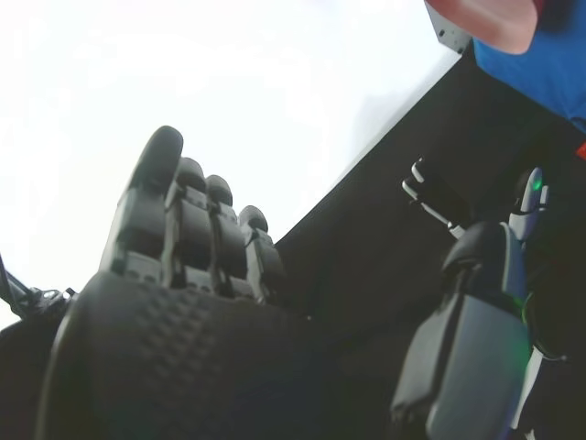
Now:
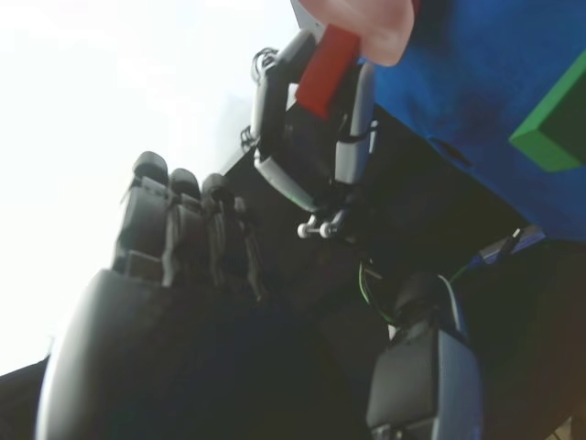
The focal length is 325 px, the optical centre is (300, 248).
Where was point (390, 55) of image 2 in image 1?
[504, 41]
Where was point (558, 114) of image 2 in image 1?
out of view
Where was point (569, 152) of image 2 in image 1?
out of view
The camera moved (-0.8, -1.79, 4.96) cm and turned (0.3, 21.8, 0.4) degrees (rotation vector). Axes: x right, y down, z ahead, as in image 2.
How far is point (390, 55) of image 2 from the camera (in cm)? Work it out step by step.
Match in image 1: (504, 41)
Lens distortion: too large to triangulate
Depth ≈ 22.0 cm
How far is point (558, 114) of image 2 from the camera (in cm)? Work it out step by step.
Match in image 1: out of view, so can't triangulate
Depth ≈ 12.0 cm
